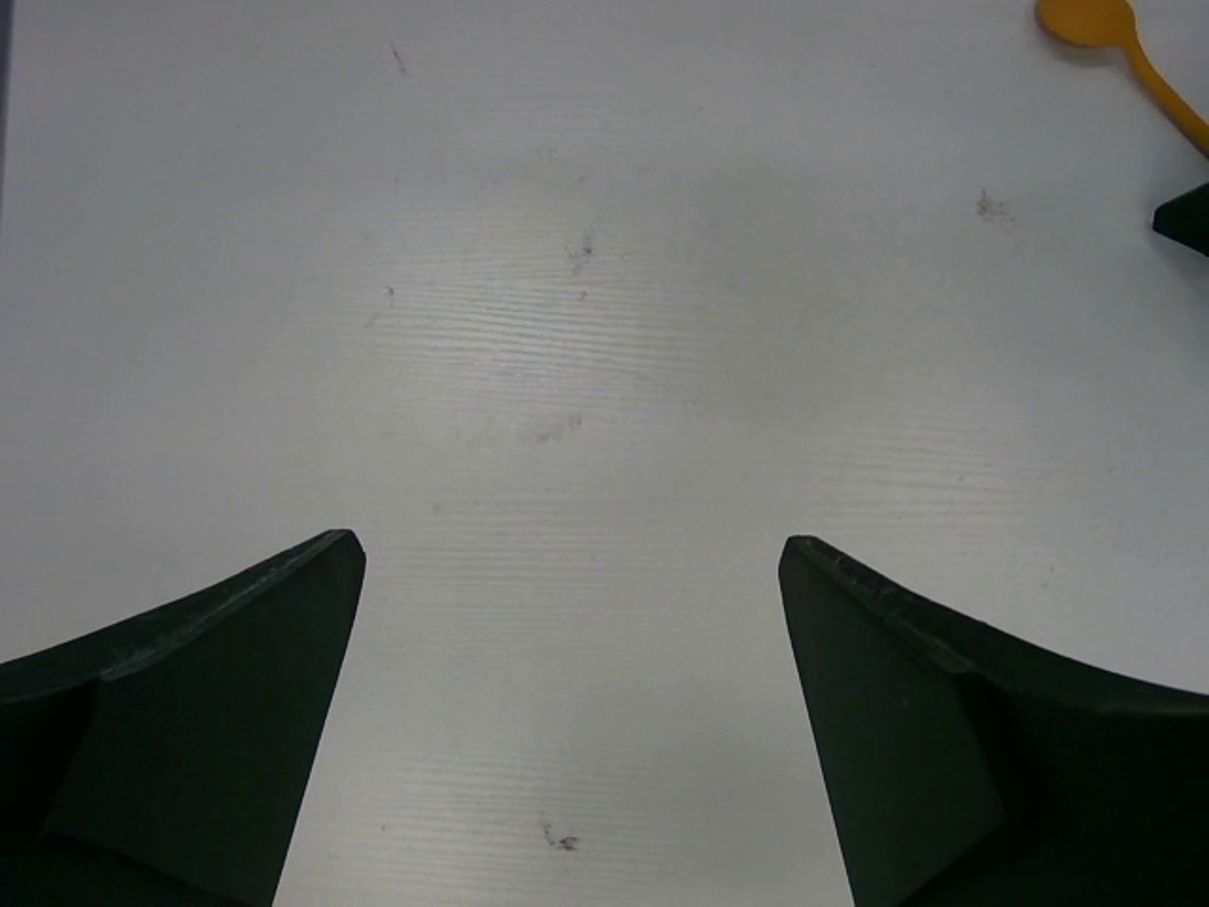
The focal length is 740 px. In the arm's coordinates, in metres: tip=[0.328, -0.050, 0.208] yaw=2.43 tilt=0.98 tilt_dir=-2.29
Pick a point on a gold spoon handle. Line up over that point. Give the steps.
Gold spoon handle: at (1143, 70)
Where the gripper would land: (581, 544)
Gap right in the picture ~ 0.263 m
Gap up in the picture ~ 0.223 m
Picture right, in the arm's axes = (cos(yaw), sin(yaw)) = (cos(2.43), sin(2.43)) = (-0.757, 0.653)
Picture up, in the arm's axes = (-sin(yaw), cos(yaw)) = (-0.653, -0.757)
Move = gap right * picture right + gap up * picture up = 0.263 * (-0.757, 0.653) + 0.223 * (-0.653, -0.757) = (-0.345, 0.003) m
Target = tip + move = (0.328, -0.050) + (-0.345, 0.003) = (-0.017, -0.047) m
Distance to move = sqrt((-0.345)**2 + 0.003**2) = 0.345 m
Lined up to begin with (within 0.02 m)? 0.345 >= 0.02, so no
